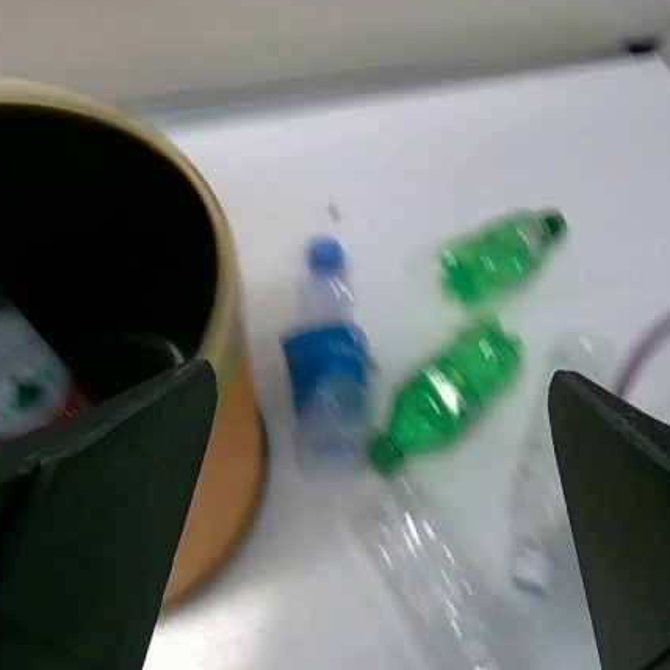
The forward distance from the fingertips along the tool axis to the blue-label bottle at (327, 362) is 7.2 inches.
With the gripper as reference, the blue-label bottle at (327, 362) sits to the left.
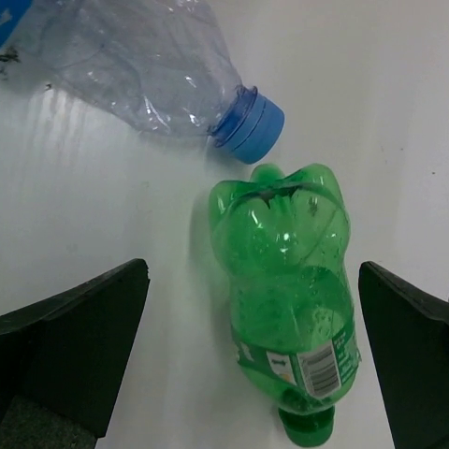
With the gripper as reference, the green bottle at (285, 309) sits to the right.
